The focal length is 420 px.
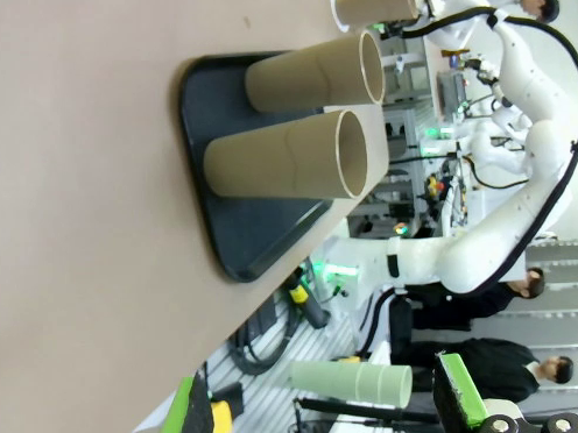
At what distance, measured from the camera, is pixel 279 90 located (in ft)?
1.605

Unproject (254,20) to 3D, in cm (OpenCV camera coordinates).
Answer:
(-4.7, -26.6, 53.3)

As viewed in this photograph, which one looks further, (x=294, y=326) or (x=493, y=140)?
(x=493, y=140)

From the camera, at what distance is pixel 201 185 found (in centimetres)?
42.8

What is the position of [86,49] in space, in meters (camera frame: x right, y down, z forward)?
(-0.168, -0.138, 0.307)

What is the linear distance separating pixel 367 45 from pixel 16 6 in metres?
0.380

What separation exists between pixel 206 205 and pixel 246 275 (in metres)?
0.104

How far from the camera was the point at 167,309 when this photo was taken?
1.281 feet

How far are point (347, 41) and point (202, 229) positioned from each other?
0.260m

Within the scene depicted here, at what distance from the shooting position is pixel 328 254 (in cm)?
103.0

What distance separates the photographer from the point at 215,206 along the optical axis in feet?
1.496

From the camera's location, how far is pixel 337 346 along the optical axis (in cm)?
110.5

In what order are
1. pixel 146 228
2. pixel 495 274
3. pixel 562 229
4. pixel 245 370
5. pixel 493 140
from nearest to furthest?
pixel 146 228
pixel 245 370
pixel 495 274
pixel 493 140
pixel 562 229

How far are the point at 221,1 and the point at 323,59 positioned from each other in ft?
0.493

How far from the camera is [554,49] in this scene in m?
3.786

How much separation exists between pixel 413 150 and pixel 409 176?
0.160 metres

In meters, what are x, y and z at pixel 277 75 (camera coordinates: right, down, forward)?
(-0.013, -0.167, 0.482)

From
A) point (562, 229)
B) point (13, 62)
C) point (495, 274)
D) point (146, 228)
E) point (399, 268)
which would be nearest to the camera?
point (13, 62)

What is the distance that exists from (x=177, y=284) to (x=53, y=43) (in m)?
0.250

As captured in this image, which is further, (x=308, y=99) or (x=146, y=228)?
(x=308, y=99)

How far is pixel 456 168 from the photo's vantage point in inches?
102.23

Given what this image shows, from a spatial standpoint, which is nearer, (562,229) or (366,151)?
(366,151)

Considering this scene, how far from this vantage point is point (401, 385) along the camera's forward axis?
0.773 meters
